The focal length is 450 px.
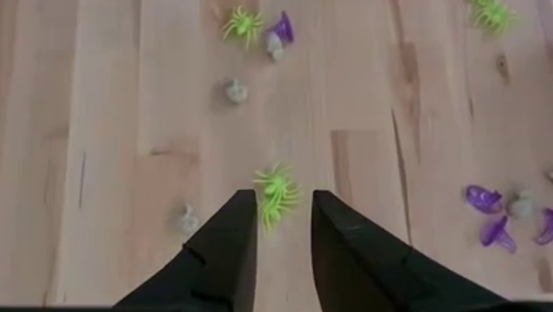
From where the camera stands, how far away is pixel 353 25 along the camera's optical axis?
0.32 meters

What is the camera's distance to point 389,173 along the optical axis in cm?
29.9

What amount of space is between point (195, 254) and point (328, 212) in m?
0.03

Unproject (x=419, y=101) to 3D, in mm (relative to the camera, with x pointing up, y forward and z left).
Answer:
(38, 313, -98)

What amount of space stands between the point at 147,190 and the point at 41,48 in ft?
0.43

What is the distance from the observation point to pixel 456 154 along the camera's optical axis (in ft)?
1.00

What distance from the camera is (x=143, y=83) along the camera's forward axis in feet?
1.00

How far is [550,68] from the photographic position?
1.068 feet

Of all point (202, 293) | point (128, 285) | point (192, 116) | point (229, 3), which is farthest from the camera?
point (229, 3)

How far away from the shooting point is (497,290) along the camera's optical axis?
0.937 feet

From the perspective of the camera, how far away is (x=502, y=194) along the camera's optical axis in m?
0.30

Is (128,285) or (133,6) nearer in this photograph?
(128,285)

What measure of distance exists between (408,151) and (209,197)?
136 mm

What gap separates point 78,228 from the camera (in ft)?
0.91

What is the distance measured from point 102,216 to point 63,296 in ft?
0.17

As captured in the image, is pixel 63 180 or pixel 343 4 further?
pixel 343 4

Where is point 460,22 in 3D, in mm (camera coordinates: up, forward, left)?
(98, 330, -134)

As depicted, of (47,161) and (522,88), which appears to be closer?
(47,161)

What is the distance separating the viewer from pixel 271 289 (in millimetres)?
277

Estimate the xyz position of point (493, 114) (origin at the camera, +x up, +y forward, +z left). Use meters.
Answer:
(0.029, 0.314, -0.149)

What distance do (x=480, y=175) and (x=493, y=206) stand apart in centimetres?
2.2

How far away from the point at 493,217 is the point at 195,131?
0.663 ft

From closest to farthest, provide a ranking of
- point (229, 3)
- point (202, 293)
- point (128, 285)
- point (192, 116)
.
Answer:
point (202, 293)
point (128, 285)
point (192, 116)
point (229, 3)
